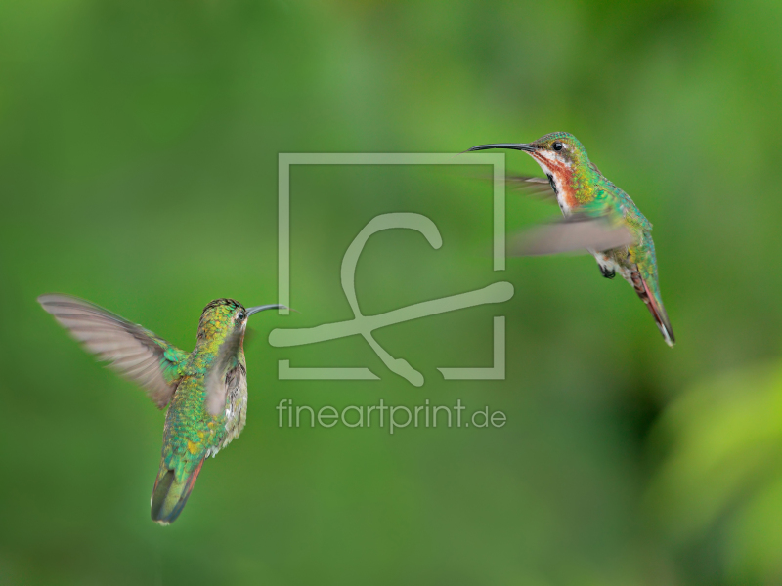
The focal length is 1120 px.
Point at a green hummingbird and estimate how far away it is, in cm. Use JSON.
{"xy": [175, 384], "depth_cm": 43.3}
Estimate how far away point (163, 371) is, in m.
0.43
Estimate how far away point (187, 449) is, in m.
0.43
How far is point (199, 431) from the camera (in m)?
0.43
